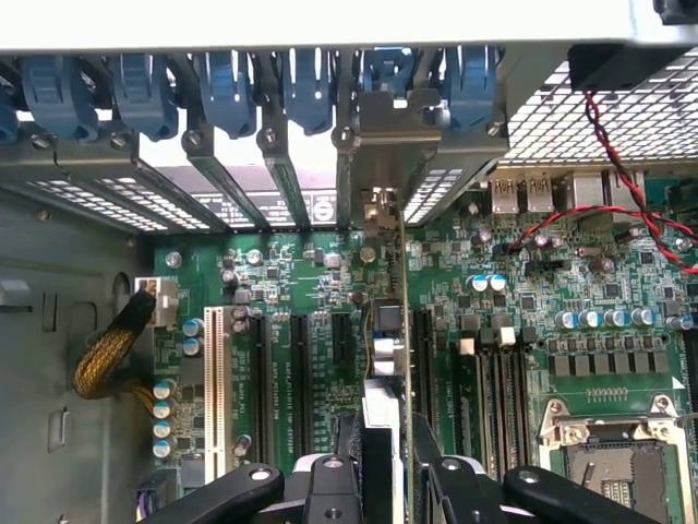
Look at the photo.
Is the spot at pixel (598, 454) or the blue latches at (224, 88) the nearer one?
Pretty sure it's the blue latches at (224, 88).
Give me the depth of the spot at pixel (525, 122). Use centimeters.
About 15.1 cm from the camera.
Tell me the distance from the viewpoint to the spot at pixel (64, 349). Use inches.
About 6.3 in.
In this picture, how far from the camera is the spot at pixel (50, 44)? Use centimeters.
Looks like 7.5 cm.
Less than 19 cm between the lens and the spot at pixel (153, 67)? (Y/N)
Y
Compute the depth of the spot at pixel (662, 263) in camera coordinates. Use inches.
9.0 in, roughly.
